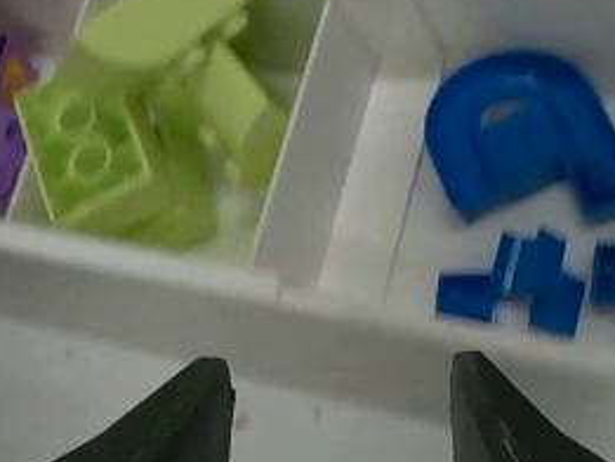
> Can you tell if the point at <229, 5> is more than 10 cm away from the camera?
Yes
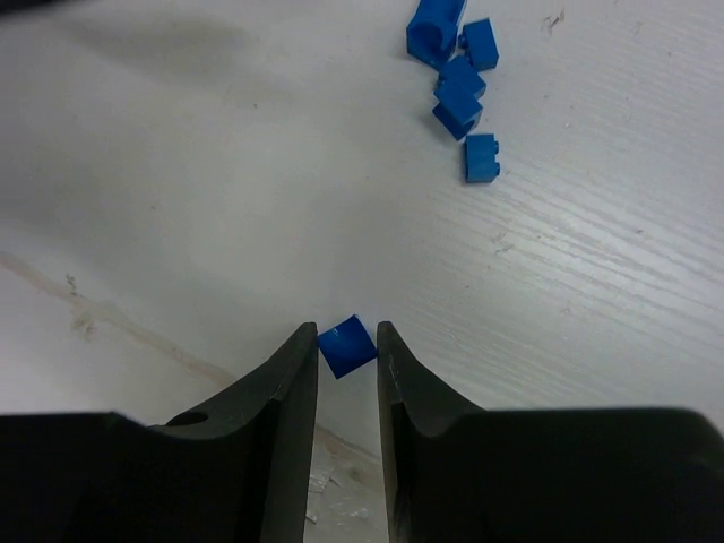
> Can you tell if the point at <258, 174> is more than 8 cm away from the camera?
Yes
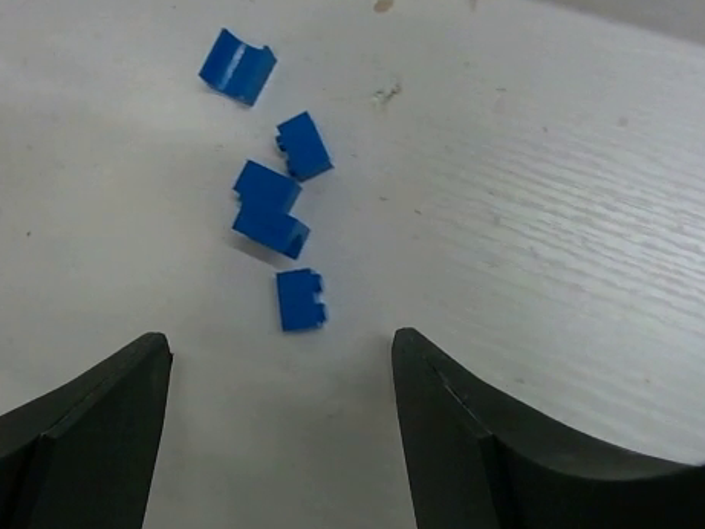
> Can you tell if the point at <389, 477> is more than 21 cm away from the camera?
No
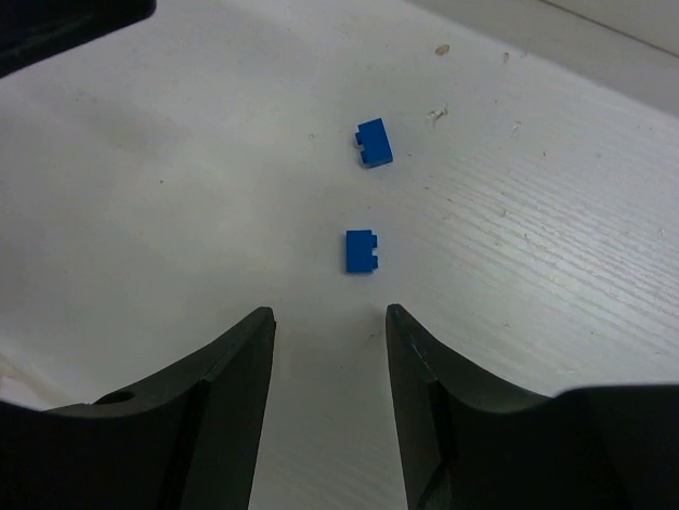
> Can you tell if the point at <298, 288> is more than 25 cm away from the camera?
No
